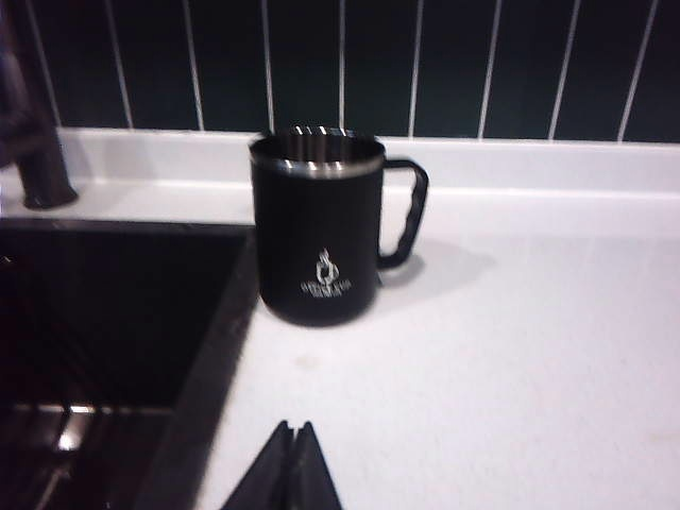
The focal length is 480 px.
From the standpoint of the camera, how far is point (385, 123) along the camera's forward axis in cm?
53.3

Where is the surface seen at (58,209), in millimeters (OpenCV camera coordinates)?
(-284, -43, 480)

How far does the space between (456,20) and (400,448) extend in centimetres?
41.9

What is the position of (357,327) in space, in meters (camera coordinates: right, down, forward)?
(0.008, 0.050, 0.322)

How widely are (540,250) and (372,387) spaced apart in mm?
235

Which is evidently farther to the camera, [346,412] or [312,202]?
[312,202]

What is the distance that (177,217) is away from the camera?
473mm

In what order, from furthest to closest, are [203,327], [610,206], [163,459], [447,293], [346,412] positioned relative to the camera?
[610,206]
[203,327]
[447,293]
[346,412]
[163,459]

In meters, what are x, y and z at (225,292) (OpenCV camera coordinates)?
(-0.087, 0.028, 0.348)

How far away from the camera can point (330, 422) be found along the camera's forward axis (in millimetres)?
249

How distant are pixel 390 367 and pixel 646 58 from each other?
1.464 feet

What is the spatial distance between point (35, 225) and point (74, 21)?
21.4 centimetres

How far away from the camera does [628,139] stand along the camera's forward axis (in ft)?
1.778

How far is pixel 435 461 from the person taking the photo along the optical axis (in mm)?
230

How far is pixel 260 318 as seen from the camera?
1.081ft

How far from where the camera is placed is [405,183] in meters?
0.550

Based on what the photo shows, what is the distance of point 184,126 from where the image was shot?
1.756 ft

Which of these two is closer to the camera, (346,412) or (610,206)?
(346,412)

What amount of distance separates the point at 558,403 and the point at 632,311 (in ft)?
0.414

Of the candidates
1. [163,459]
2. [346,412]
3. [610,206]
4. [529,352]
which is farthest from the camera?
[610,206]

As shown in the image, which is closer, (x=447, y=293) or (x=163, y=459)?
(x=163, y=459)

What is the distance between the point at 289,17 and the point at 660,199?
1.482 feet

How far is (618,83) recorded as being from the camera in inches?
20.20
